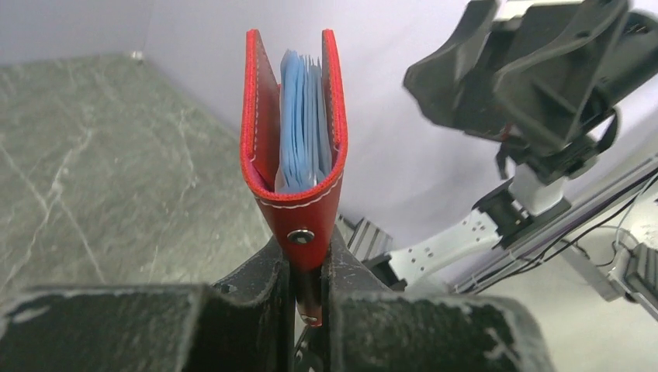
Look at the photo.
Operator: Taking the card holder at (299, 132) as the closer one, how much farther is the spot at pixel (361, 48)? Reply in plain English.
Robot: 0.575 meters.
Operator: Between the snap stud at (301, 236) and the card holder at (299, 132), how far is it? Reply in plain English.
Robot: About 0.030 meters apart.
Operator: Out of the snap stud at (301, 236) and the spot at pixel (18, 171), which one is the farther away? Reply in plain English.
Robot: Looks like the spot at pixel (18, 171).
Operator: is the spot at pixel (634, 297) nearer to camera compared to the spot at pixel (427, 225)
Write 1 for yes and 0 for no.
Robot: 1
Operator: Camera-to-spot at pixel (410, 134) range? Reply in plain English.
Robot: Roughly 0.713 meters.
Operator: Looking at this photo, what's the depth of the spot at pixel (478, 133)? Reply in plain English.
Robot: Roughly 0.250 meters.
